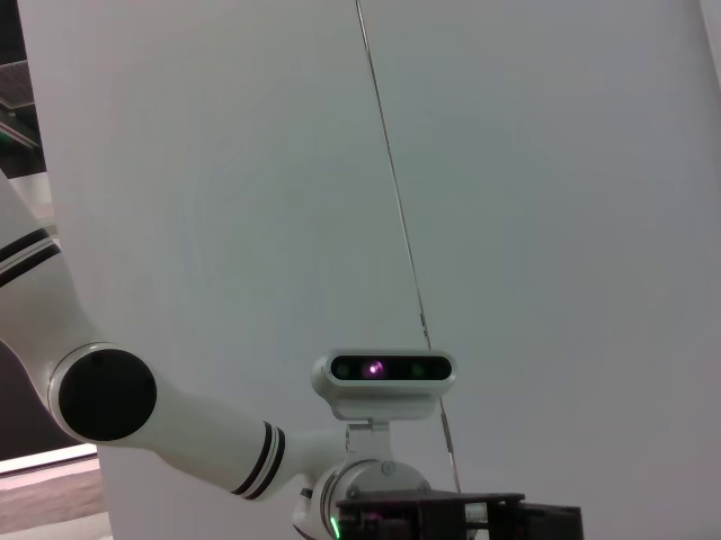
Of the spot at pixel (64, 48) and the spot at pixel (1, 413), the camera is closer to the spot at pixel (64, 48).
The range from the camera to the spot at pixel (272, 398) is seventy-eight centimetres.
The camera is separated from the spot at pixel (254, 66) by eighty-one centimetres.
The z-distance from the camera to the spot at pixel (274, 385) is seventy-eight centimetres.
From where the picture was taken, the spot at pixel (489, 89) is about eighty-one centimetres away.
The photo places the spot at pixel (626, 509) at a depth of seventy-eight centimetres.
